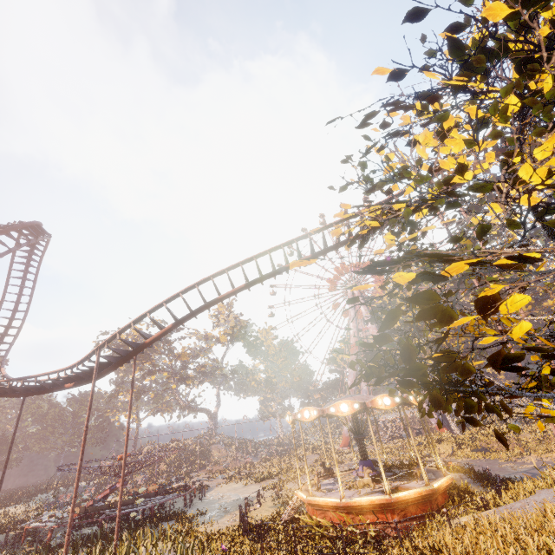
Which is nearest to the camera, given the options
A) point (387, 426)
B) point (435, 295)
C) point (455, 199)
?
point (435, 295)

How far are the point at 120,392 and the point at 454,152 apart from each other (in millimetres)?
61164

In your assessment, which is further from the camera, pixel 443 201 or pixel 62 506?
pixel 62 506

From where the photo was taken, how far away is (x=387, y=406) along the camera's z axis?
13.0 metres

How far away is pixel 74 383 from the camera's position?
59.1 ft

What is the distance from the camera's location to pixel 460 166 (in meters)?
1.58

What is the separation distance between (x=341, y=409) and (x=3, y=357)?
3063cm

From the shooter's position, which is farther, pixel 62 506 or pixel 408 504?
pixel 62 506

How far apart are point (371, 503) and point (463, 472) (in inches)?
314

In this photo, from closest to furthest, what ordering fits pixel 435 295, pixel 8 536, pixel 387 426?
1. pixel 435 295
2. pixel 8 536
3. pixel 387 426

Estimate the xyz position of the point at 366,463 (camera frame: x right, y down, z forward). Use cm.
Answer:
(477, 999, 1490)

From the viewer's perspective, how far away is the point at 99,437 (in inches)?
2788

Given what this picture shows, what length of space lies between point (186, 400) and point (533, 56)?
64051 mm

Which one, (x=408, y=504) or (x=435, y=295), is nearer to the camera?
(x=435, y=295)

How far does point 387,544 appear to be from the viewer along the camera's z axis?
10.6 meters

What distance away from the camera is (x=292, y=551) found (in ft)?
37.8

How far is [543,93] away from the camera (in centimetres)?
258

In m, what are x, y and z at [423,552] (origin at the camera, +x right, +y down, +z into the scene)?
(3.77, 7.10, 7.15)

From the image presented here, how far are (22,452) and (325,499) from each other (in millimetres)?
83285

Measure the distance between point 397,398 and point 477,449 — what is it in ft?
72.7

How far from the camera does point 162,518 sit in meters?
18.7

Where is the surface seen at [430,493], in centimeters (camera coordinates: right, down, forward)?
(647, 914, 1173)

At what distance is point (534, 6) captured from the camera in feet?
7.36
